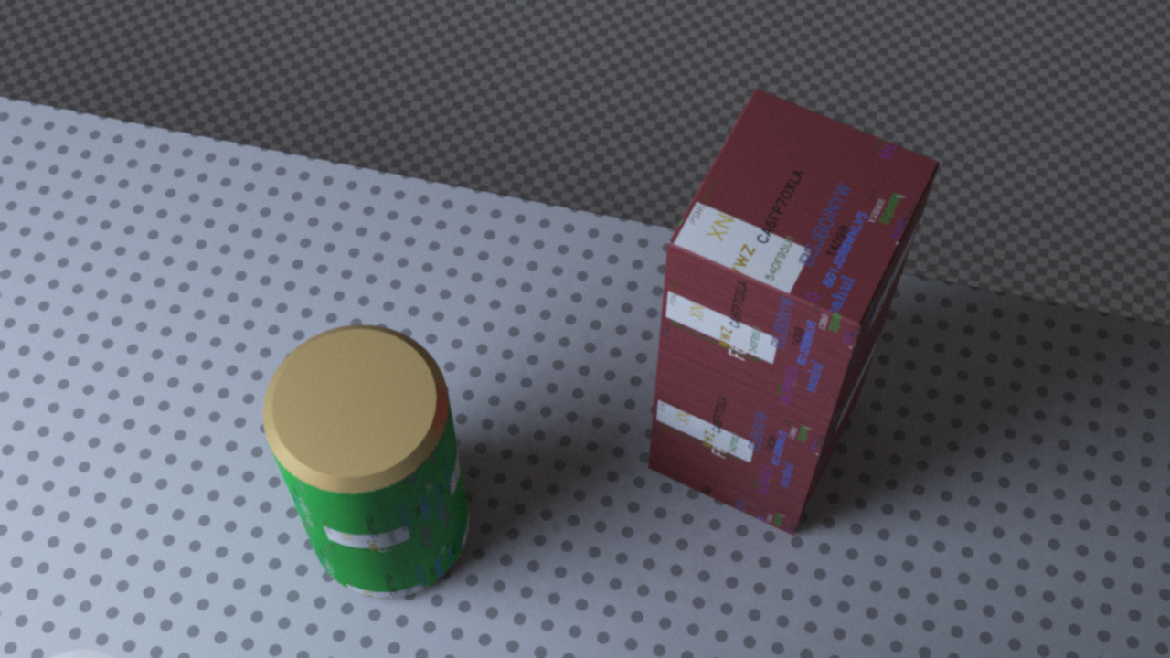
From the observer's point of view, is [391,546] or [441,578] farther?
[441,578]

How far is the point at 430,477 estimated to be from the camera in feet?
1.90

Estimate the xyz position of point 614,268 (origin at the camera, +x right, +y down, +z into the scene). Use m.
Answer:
(0.014, -0.028, 0.736)

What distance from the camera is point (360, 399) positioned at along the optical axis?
570 mm

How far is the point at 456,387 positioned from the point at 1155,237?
109.5cm

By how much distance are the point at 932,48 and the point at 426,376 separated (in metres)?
1.25

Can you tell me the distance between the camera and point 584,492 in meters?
0.69

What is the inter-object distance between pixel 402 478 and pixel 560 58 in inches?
47.01

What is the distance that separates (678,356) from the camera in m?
0.59

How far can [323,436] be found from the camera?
1.849 ft

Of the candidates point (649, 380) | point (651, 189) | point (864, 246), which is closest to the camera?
point (864, 246)

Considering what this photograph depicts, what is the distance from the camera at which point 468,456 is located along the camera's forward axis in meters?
0.69

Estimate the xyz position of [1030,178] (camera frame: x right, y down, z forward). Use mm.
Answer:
(451, -152, 1634)

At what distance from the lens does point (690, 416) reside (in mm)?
626

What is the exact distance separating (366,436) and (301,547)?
0.424 feet

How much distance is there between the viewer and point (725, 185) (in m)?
0.54

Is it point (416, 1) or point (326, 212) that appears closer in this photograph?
point (326, 212)

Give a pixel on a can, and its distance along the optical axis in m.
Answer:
[370,458], 0.560 m
